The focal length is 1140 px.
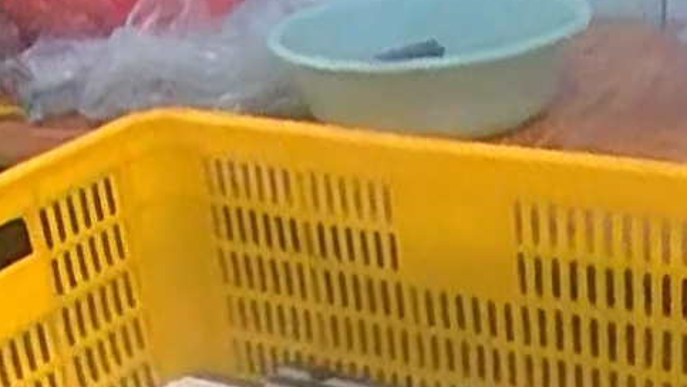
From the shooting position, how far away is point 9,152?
1191 mm

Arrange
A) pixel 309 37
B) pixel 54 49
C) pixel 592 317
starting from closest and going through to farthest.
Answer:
pixel 592 317 → pixel 309 37 → pixel 54 49

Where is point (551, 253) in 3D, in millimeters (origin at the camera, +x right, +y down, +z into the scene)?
(149, 43, 812)

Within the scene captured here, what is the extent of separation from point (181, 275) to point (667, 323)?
16.58 inches

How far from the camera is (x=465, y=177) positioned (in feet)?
2.673

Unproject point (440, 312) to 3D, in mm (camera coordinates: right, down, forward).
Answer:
(76, 94, 892)

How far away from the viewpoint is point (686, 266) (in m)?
0.759

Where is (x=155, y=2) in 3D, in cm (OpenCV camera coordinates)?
(-21.8, -22.3, 135.2)

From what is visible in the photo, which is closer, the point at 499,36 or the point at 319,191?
the point at 319,191

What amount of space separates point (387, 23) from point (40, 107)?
0.382 m

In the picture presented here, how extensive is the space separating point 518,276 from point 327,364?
8.81 inches

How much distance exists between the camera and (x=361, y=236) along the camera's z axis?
90.2cm

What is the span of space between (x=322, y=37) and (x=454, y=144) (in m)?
0.259

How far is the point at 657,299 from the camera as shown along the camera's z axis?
78.5 cm

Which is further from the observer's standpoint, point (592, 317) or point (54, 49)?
point (54, 49)

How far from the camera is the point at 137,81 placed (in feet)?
3.860

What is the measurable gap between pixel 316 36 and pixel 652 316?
0.400m

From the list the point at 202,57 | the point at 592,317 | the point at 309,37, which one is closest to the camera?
the point at 592,317

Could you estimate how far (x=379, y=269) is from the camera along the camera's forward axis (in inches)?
35.81

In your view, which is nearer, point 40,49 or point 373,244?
point 373,244

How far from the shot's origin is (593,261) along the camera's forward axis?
0.790m

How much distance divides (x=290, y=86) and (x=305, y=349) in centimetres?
24.5

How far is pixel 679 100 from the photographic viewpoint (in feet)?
3.667
